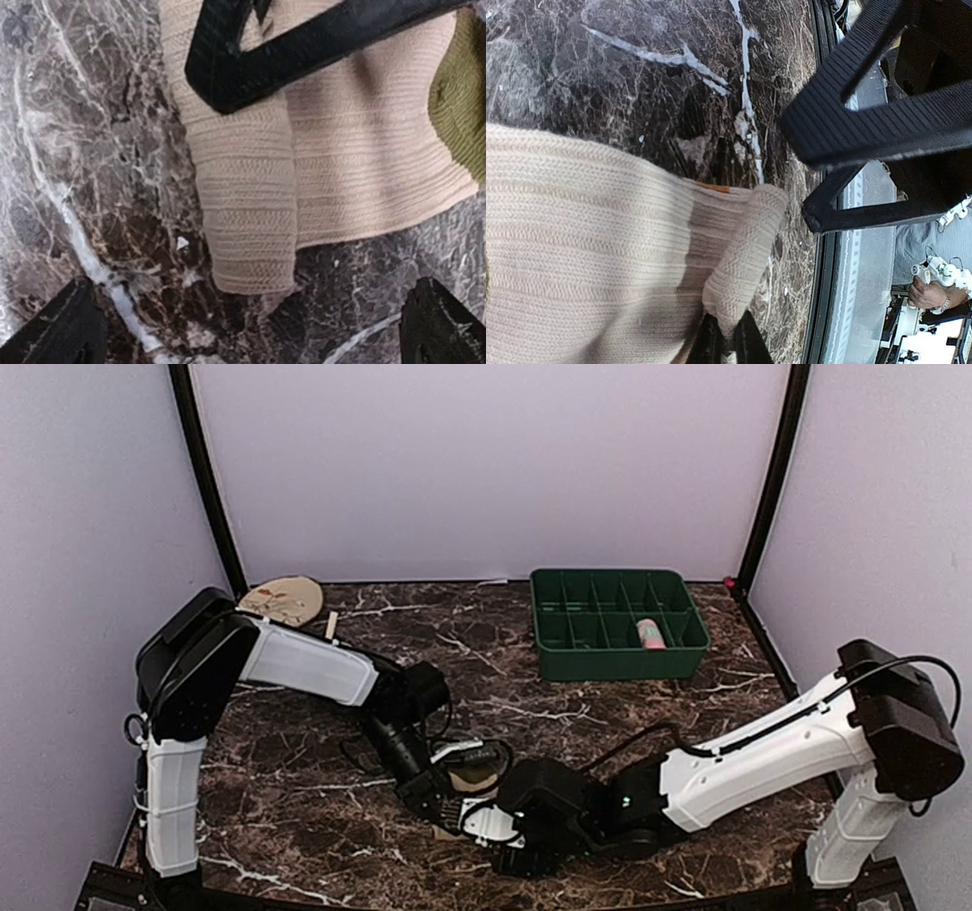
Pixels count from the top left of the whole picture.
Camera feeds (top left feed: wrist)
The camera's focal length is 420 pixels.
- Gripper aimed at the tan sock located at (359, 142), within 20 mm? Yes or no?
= no
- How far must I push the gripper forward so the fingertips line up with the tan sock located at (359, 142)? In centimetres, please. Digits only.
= 5.9
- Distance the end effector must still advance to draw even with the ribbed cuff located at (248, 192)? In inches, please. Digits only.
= 1.1
